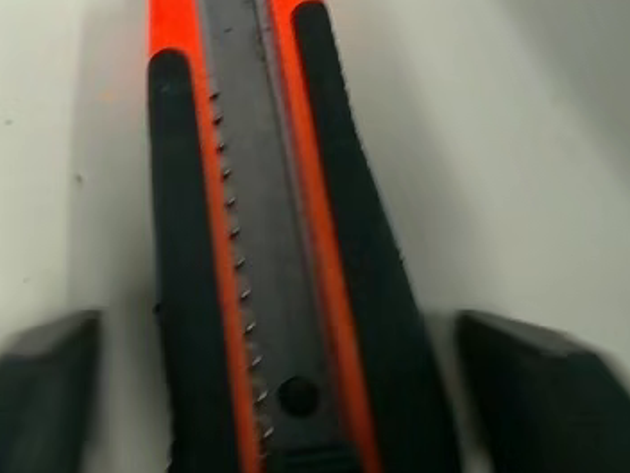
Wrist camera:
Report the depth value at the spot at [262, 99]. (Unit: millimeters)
Estimated at 109 millimeters.
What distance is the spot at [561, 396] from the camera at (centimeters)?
The spot at [561, 396] sits about 7.9 centimeters away.
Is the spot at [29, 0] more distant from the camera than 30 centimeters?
no
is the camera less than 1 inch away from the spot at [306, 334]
no
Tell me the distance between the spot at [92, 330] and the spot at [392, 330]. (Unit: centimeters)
About 4.1 centimeters, straight-line.
